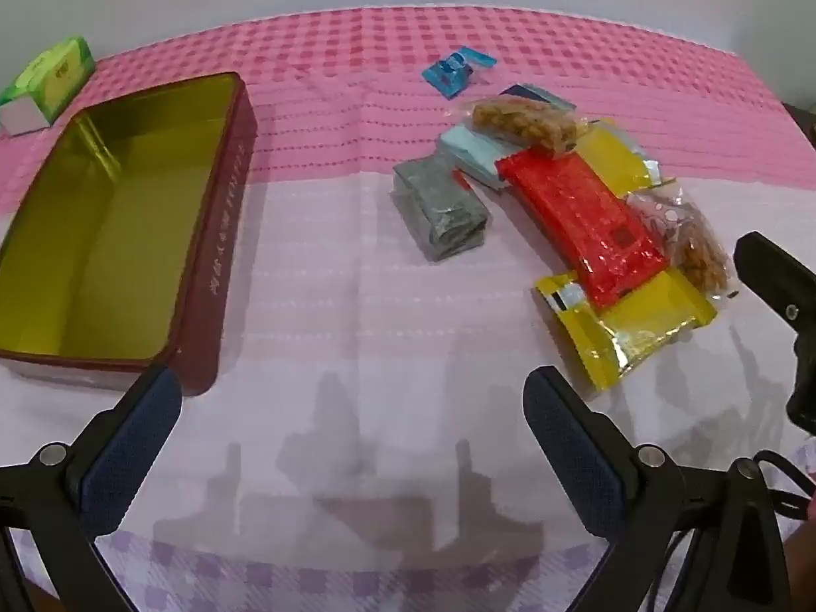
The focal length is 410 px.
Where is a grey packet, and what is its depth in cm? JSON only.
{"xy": [446, 219], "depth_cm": 22.1}
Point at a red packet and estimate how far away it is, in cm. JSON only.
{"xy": [601, 237], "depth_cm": 19.7}
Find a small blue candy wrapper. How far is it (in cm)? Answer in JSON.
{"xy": [450, 75], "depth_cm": 32.0}
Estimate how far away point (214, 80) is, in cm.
29.5
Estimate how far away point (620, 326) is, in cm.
17.7
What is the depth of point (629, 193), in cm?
21.7
